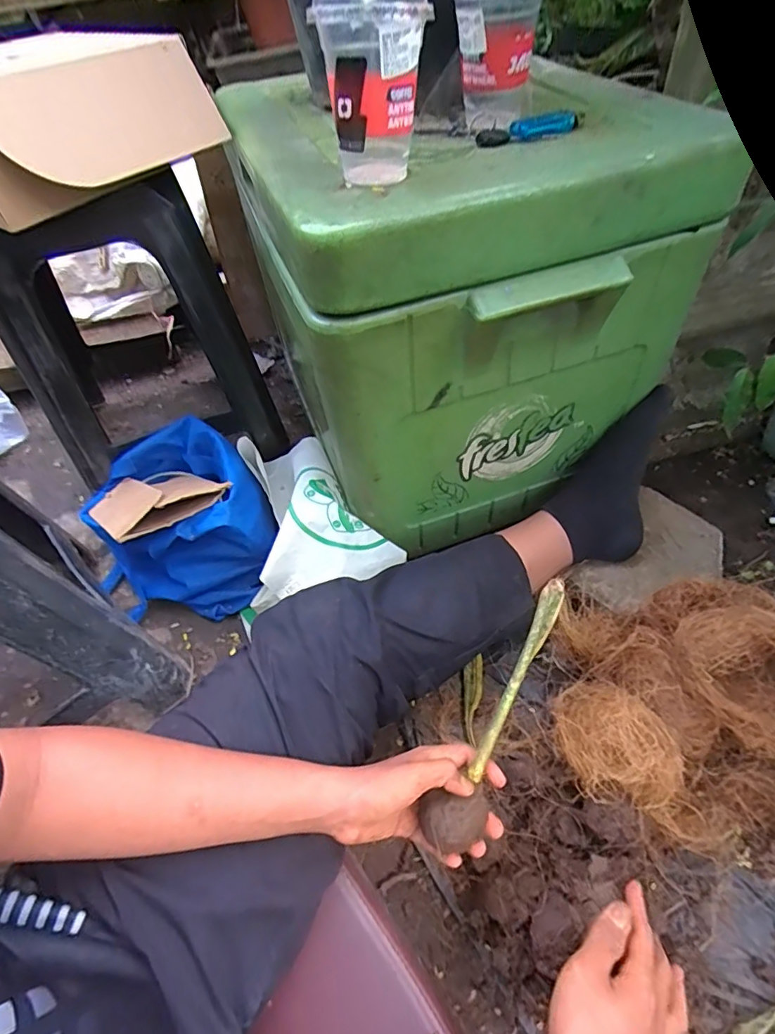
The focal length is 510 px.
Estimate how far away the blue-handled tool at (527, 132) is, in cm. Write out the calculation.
Edge pixels: (475, 140), (579, 120)
Real size across the view ≈ 10.0 cm
Size in the image = √((579 - 475)² + (140 - 120)²) = 106 px
Depth = focal length · real size / size in the image = 510 · 10.0 / 106 = 48.1 cm
